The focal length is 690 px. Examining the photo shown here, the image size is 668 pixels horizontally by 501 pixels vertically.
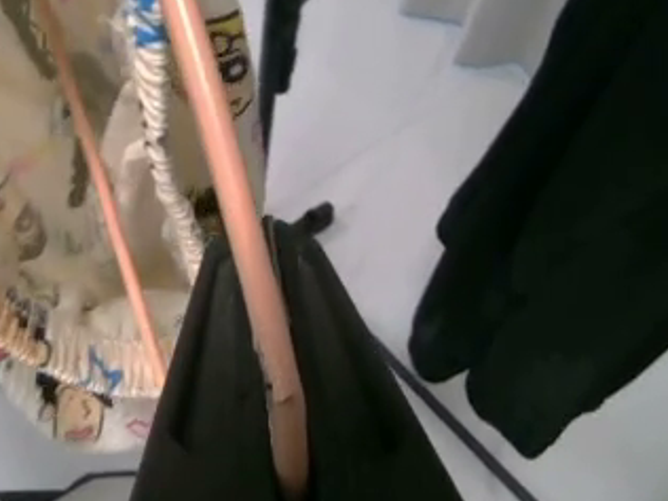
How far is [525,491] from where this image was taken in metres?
1.122

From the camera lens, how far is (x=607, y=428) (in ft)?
4.002

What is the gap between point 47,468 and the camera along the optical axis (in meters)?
0.992

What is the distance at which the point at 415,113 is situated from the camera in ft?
4.888

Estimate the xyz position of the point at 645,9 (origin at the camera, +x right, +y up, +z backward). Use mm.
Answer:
(191, 151, -471)

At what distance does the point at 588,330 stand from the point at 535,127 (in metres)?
0.224

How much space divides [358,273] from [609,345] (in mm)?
890

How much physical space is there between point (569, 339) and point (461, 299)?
281 mm

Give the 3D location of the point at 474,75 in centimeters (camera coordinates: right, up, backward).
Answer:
(29.3, 37.9, -155.6)

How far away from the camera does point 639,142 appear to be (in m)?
0.425

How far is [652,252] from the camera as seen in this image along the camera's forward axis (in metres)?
0.371

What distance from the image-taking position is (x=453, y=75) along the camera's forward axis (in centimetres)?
155.2

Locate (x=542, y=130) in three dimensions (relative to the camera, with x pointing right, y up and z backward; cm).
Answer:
(15.8, 9.4, -57.2)

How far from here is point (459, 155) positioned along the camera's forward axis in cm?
144.6

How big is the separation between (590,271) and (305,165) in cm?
100.2

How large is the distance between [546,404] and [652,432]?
91.0cm

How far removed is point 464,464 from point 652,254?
83.6 cm

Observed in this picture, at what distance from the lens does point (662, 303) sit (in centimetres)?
36.5
